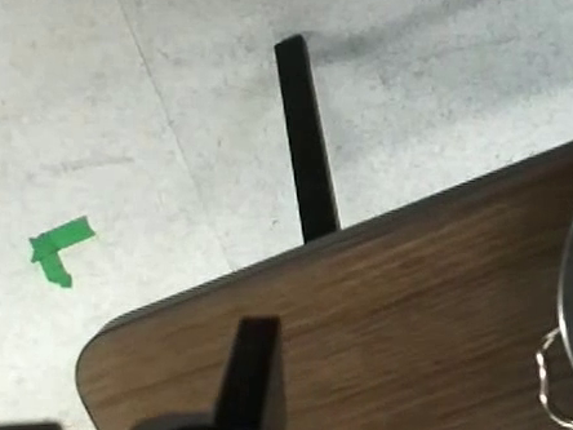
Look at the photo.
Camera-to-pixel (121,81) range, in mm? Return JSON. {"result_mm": 981}
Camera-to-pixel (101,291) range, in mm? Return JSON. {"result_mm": 1035}
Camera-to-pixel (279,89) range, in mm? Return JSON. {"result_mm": 951}
